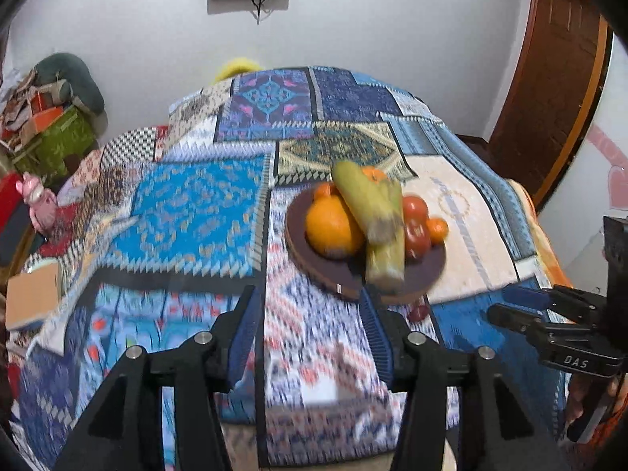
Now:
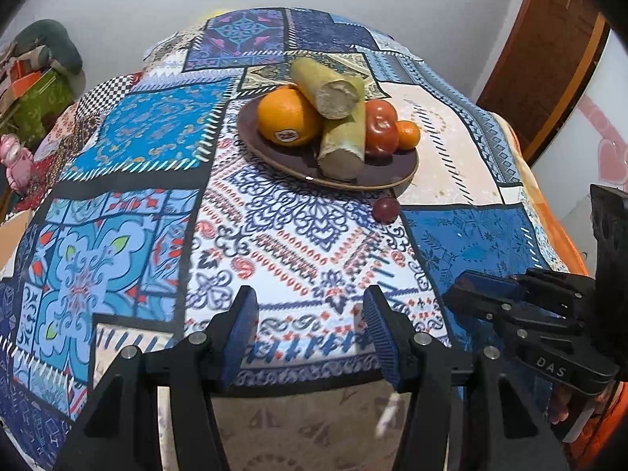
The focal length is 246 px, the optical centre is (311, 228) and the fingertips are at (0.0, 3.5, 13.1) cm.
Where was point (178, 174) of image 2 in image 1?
[235, 281]
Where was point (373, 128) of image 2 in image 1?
[410, 234]
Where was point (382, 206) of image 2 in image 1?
[415, 308]
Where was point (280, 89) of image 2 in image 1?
[325, 197]
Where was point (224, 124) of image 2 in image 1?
[269, 223]
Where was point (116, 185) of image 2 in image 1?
[170, 283]
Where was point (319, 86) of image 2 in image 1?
[371, 220]
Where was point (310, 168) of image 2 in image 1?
[355, 279]
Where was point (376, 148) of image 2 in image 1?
[411, 254]
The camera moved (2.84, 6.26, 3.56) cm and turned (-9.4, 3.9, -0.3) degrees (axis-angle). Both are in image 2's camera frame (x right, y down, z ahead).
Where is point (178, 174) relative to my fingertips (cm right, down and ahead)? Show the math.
Match in image 1: (235, 281)
Lens distortion: too large to triangulate
Estimated depth ≈ 19.6 cm
Right of the camera ≈ -12.0 cm
Down from the camera ≈ -4.9 cm
From the fingertips = (right, down, depth) − fingertips = (-12.0, -4.9, 19.6) − (0.0, 3.5, 13.1) = (-12.0, -8.4, 6.5) cm
Is that point where the fingertips would close? no
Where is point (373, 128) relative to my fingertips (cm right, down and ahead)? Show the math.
Match in image 1: (410, 234)
Lens distortion: too large to triangulate
Estimated depth ≈ 21.3 cm
Right of the camera ≈ 5.9 cm
Down from the camera ≈ -9.5 cm
From the fingertips = (right, down, depth) − fingertips = (5.9, -9.5, 21.3) − (0.0, 3.5, 13.1) = (5.9, -13.0, 8.2) cm
Is that point where the fingertips would close? no
